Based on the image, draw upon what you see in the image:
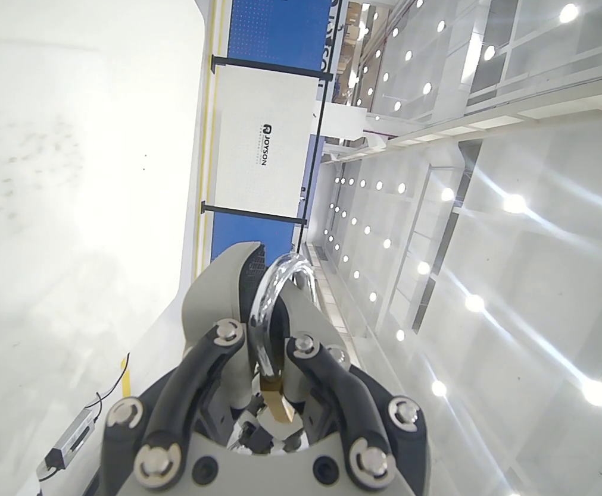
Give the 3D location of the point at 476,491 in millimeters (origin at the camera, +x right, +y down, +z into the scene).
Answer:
(2570, 3501, 3805)

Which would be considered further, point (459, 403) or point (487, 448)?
point (459, 403)

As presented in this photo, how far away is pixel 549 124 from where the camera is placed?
13.024 feet

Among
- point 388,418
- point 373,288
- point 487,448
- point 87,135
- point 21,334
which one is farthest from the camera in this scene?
point 373,288

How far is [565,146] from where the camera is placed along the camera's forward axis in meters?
3.753

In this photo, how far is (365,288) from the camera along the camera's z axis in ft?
23.192

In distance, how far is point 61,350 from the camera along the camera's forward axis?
271mm

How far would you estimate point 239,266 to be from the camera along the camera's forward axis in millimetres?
111

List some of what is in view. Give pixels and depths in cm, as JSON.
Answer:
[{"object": "silver shackle", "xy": [267, 301], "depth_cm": 11.2}]

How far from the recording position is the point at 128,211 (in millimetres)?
381

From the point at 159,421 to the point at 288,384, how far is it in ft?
0.152

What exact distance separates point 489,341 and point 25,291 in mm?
5270

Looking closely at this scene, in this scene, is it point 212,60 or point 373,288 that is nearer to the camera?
point 212,60

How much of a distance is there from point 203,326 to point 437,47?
22.383ft

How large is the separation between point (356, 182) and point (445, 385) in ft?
16.077

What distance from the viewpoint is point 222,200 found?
3378 mm

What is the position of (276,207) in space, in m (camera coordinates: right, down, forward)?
(-0.292, -0.475, 3.435)

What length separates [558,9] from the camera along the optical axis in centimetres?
350.1
